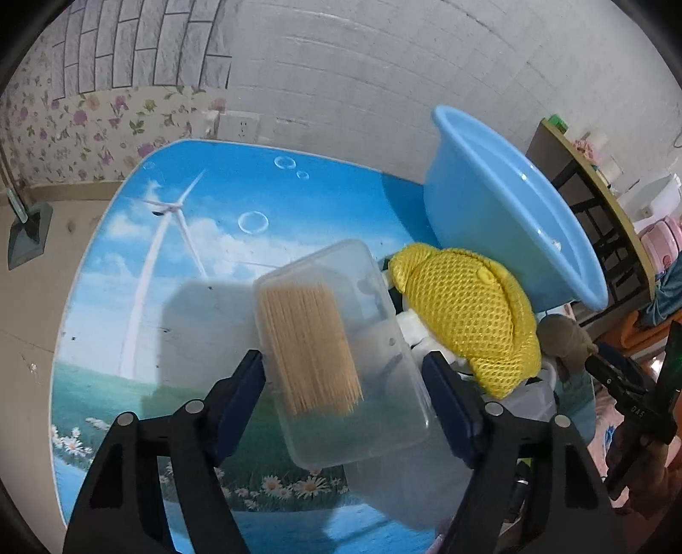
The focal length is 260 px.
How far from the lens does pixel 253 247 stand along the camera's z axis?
0.525ft

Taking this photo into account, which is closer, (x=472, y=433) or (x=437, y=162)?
(x=472, y=433)

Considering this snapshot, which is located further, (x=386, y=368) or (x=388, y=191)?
(x=388, y=191)

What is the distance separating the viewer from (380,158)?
2.346ft

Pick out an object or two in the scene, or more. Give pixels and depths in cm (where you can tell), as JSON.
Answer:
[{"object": "picture-printed table", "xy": [204, 238], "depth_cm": 15.1}, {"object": "blue basin", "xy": [511, 222]}, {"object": "clear plastic toothpick box", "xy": [336, 349]}, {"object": "yellow mesh pouch", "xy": [469, 320]}]

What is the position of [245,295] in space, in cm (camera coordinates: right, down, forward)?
(-5.5, 0.6, 14.3)

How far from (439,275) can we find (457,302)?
0.71 inches

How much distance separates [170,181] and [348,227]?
149 millimetres

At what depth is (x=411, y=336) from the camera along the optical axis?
12.4 centimetres

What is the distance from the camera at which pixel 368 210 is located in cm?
21.8

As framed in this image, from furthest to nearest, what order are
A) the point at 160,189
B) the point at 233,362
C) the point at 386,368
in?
the point at 160,189, the point at 233,362, the point at 386,368

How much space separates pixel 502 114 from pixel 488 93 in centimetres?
9.2

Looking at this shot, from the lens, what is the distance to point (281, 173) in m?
0.205

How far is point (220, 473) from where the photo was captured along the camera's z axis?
0.296ft

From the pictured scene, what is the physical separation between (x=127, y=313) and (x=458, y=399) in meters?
0.164

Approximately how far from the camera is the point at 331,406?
3.68 inches

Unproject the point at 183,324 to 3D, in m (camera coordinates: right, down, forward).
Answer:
(-0.086, 0.021, 0.121)

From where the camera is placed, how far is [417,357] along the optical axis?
12.0 centimetres
